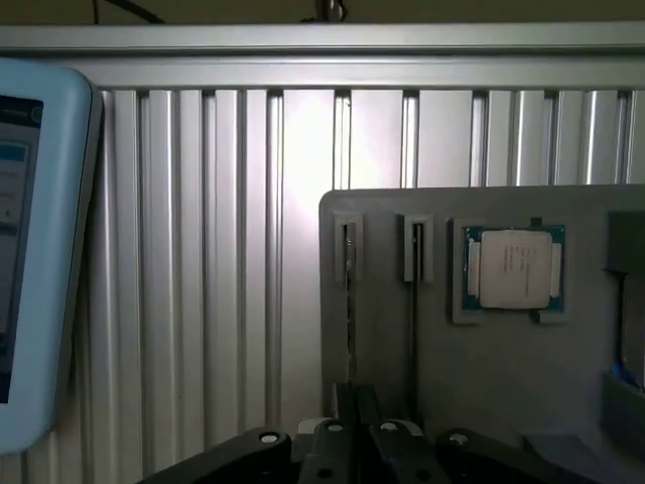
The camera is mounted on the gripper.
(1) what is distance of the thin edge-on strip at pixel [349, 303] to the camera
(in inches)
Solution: About 9.1 in.
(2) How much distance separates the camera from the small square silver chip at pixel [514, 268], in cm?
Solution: About 21.2 cm.
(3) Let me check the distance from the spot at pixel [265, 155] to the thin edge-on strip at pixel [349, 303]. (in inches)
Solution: About 3.9 in.
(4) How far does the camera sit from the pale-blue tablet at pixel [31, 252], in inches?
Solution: About 8.2 in.
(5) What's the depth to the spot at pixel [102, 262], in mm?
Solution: About 244 mm.
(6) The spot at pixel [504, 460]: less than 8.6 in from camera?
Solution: Yes.
